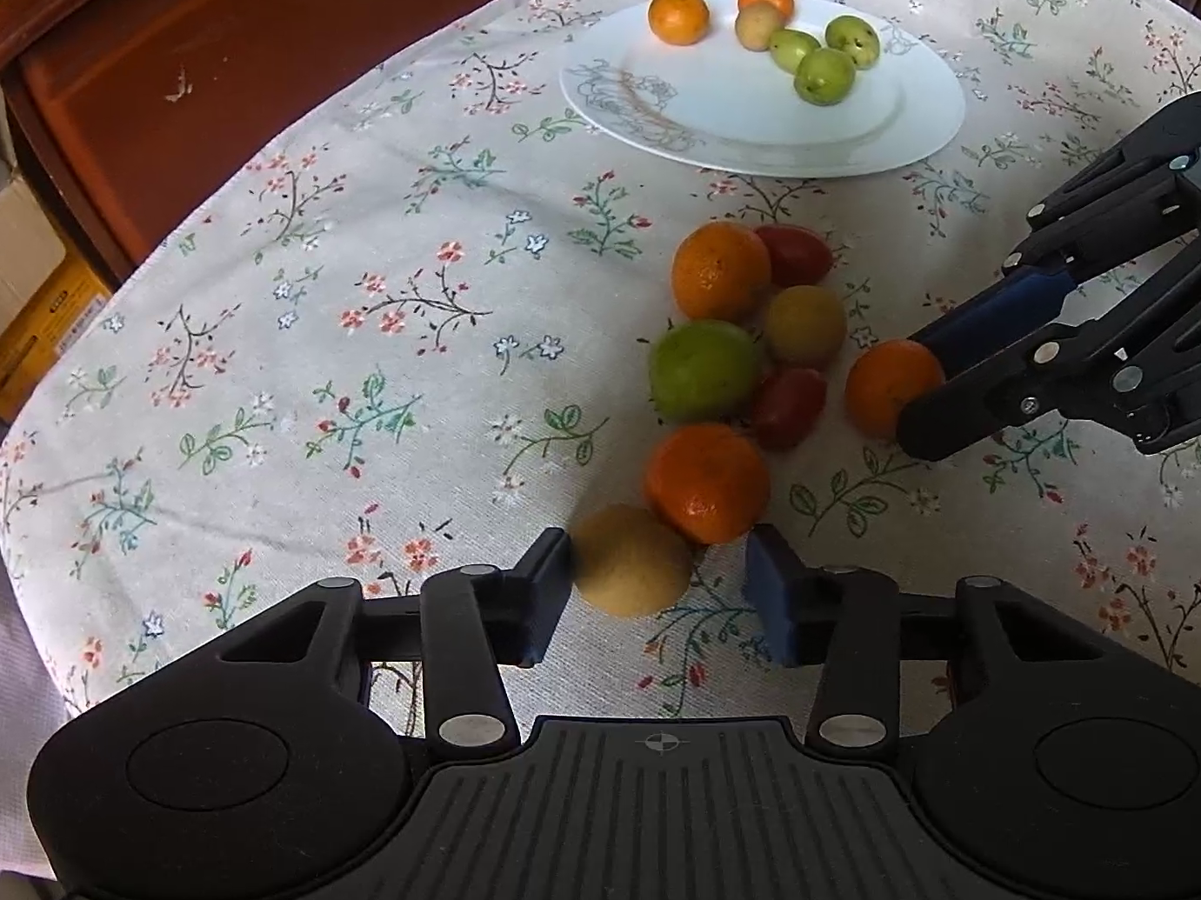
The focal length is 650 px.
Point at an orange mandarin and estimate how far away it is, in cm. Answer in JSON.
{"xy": [708, 482], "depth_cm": 15.6}
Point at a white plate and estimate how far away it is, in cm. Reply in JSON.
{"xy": [889, 133], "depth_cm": 26.8}
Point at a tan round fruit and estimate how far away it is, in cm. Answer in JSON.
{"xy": [633, 562], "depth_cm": 14.8}
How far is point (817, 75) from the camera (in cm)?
27.3
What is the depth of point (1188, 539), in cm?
15.8
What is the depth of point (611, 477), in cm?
18.6
